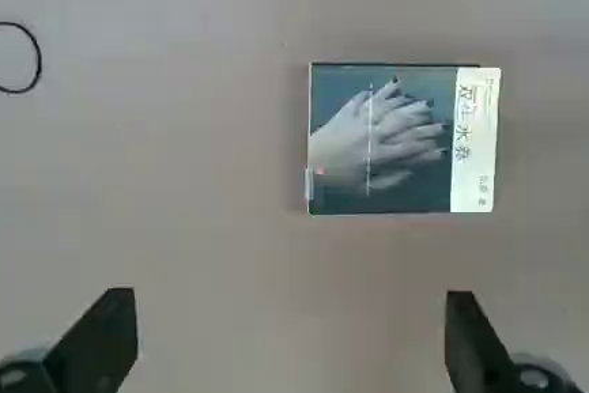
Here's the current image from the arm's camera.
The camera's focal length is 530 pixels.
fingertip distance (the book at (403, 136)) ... 43.7 centimeters
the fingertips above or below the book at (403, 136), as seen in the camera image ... below
